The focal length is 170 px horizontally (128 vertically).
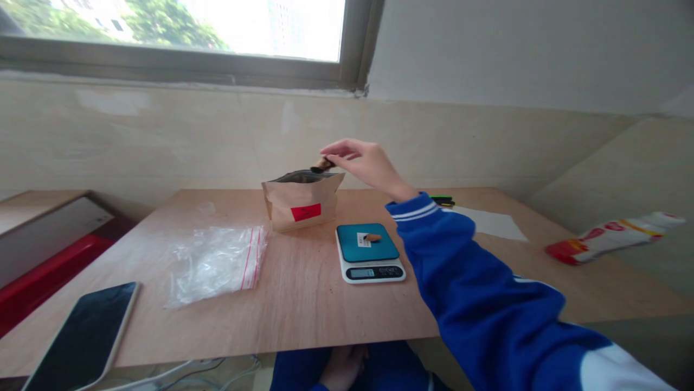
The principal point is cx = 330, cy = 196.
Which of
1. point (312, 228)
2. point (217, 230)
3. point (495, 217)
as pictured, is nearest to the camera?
point (217, 230)

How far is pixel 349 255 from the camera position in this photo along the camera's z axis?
0.38m

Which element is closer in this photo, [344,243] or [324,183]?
[324,183]

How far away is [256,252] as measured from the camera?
373 millimetres

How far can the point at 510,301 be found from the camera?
0.567 feet

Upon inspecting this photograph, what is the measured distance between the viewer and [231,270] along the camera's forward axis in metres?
0.32

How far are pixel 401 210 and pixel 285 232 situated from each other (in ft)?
1.10

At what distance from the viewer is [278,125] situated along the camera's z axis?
461mm

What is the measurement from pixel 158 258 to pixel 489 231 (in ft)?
2.76

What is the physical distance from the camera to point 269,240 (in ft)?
1.41

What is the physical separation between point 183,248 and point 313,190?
0.31 meters

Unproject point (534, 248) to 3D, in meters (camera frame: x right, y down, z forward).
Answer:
(0.531, 0.179, 0.451)

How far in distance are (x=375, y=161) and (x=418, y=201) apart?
8.7 cm

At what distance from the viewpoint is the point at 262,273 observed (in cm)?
35.9

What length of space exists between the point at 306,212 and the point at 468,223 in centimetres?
29.1

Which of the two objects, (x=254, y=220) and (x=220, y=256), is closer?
(x=220, y=256)

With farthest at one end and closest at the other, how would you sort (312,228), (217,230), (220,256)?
1. (312,228)
2. (217,230)
3. (220,256)

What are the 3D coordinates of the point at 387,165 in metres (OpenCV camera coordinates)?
(0.074, -0.054, 0.228)

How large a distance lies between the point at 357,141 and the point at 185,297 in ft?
1.40

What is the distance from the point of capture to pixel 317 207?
39.1cm

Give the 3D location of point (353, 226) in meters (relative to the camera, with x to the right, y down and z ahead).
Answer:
(0.057, 0.103, 0.455)

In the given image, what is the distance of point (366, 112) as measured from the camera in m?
0.45

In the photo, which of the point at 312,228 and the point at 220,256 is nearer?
the point at 220,256
